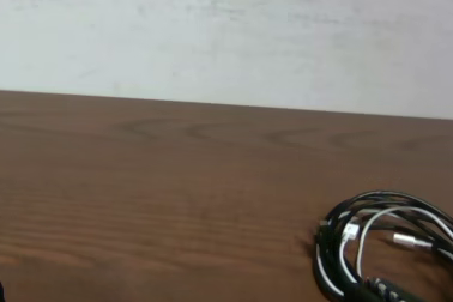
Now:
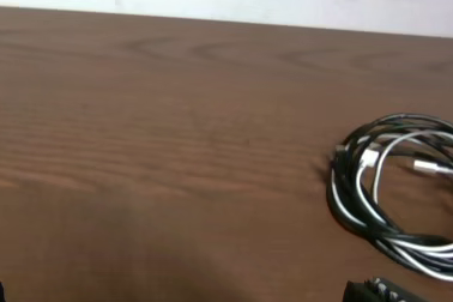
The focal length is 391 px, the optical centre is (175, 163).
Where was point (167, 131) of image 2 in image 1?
[160, 207]
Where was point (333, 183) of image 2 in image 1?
[318, 257]
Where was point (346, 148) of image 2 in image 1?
[329, 222]
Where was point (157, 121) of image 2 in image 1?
[151, 198]
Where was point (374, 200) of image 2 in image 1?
[358, 273]
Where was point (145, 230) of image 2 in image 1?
out of view
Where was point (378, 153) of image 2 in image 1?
[359, 227]
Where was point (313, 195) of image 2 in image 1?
[300, 270]
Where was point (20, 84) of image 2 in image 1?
[23, 163]
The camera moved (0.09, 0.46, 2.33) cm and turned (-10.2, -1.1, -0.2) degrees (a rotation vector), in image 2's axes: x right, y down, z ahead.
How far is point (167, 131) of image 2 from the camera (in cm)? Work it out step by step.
Match in image 1: (160, 207)
Lens distortion: small
Without the rotation = (160, 207) rotated by (10.2, 1.1, 0.2) degrees = (168, 137)
Shift in y = 137 - 131 = 6 px, too small to triangulate
Depth ~ 36.4 cm
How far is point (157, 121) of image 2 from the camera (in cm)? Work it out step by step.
Match in image 1: (151, 198)
Lens distortion: small
Without the rotation = (151, 198) rotated by (10.2, 1.1, 0.2) degrees = (159, 128)
Shift in y = 128 - 121 = 7 px, too small to triangulate
Depth ~ 37.4 cm
